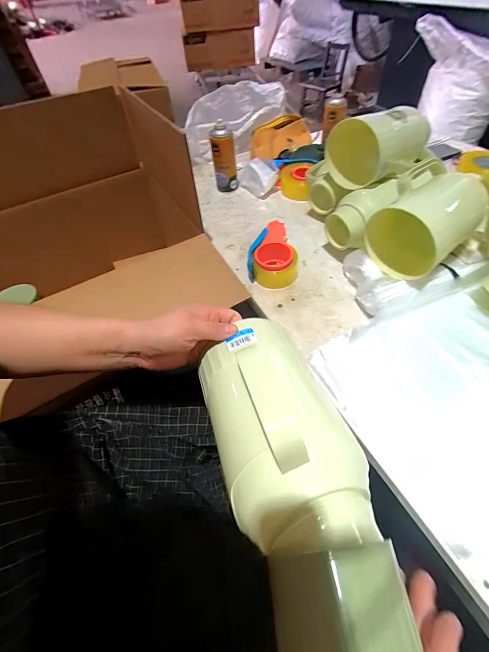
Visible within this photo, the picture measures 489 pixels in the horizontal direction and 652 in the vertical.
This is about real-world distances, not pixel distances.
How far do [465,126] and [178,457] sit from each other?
2.202m

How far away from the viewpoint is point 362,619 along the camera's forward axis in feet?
0.622

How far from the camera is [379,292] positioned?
53.6 centimetres

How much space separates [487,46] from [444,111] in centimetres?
30.7

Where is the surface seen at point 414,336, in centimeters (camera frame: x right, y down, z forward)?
(29.1, 1.5, 50.4)

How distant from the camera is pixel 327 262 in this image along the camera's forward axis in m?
0.681

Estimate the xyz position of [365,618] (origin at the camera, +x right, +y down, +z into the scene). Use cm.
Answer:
(7.3, 17.2, 19.0)

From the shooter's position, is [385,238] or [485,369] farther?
[385,238]

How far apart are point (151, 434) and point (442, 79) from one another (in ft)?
7.626

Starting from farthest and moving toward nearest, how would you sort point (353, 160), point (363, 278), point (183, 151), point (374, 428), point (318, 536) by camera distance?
point (183, 151)
point (353, 160)
point (363, 278)
point (374, 428)
point (318, 536)

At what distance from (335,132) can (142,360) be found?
0.582m

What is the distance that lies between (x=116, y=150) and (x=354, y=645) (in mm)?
1213

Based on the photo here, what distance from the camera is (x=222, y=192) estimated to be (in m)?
0.888

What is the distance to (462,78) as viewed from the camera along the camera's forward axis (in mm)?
1506

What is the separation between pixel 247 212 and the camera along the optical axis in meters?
0.804

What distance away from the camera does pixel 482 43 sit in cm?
138.4

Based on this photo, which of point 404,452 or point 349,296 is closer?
point 404,452

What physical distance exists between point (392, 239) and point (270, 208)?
0.398m

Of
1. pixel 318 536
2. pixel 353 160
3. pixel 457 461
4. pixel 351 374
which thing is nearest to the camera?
pixel 318 536

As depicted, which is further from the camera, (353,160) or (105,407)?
(353,160)

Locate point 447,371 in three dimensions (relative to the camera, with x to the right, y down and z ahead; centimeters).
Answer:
(31.7, 6.8, 46.2)

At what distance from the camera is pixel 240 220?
2.573ft

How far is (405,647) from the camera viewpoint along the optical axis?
0.618ft
